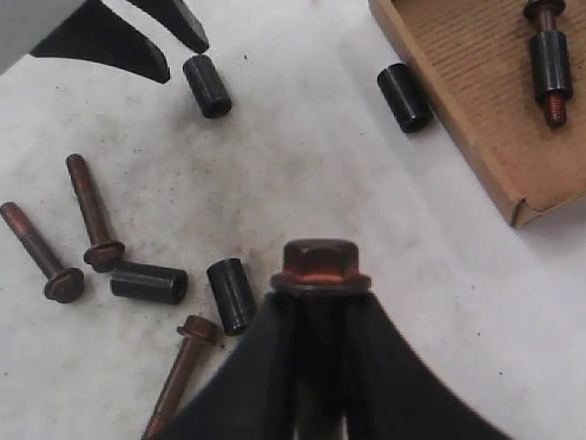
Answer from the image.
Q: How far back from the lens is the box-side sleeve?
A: 29.9 centimetres
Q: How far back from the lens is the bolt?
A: 11.1 centimetres
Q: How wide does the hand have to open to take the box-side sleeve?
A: 1.8 centimetres
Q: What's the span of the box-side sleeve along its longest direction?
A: 3.8 centimetres
